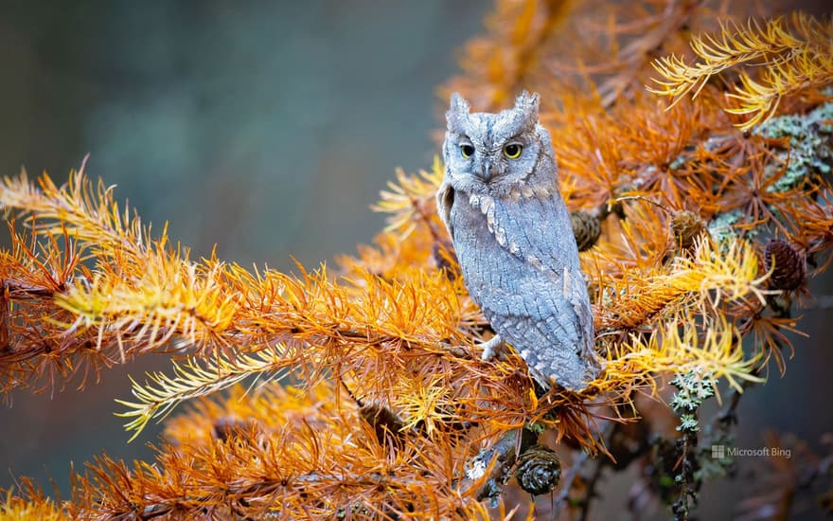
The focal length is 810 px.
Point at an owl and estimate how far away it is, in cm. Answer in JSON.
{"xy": [517, 240], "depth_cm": 52.3}
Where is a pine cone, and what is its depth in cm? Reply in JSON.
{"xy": [538, 470], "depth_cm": 43.6}
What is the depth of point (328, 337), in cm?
45.1
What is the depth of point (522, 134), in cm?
53.4
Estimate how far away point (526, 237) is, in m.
0.52
